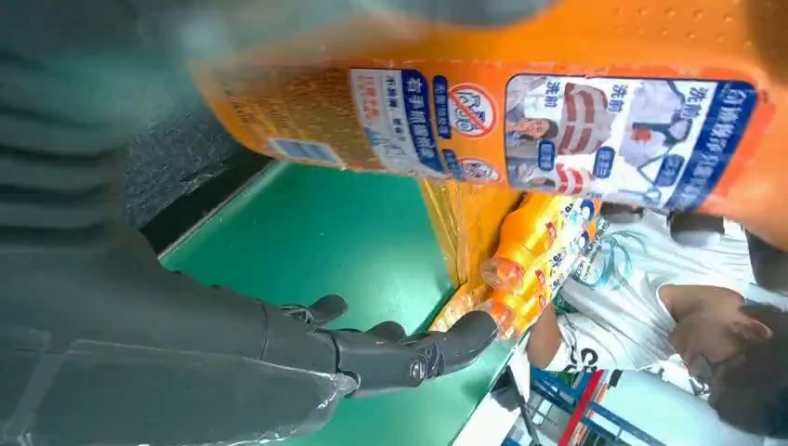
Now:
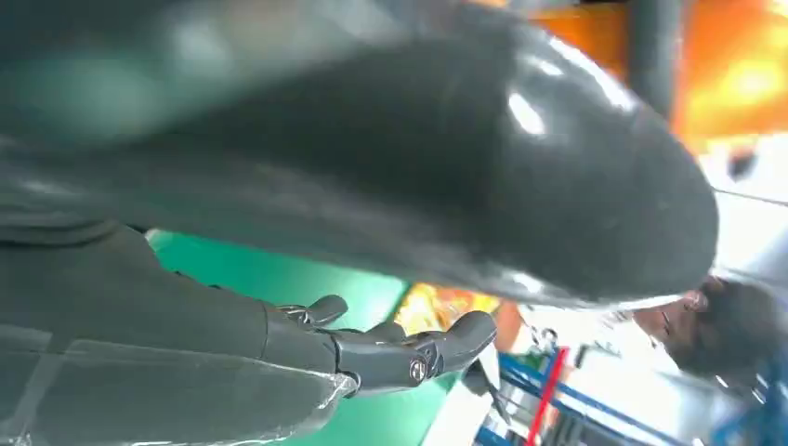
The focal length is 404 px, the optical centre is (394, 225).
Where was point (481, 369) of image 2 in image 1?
[514, 383]
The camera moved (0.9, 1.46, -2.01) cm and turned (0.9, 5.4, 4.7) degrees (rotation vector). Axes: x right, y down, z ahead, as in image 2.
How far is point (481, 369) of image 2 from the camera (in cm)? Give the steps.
Match in image 1: (514, 383)
Lens distortion: small
With the camera's turn undone = (514, 383) rotated by (-0.9, -5.4, -4.7) degrees = (487, 378)
Disparity in y = 378 - 369 = 9 px, too small to triangulate
Depth ≈ 95.5 cm
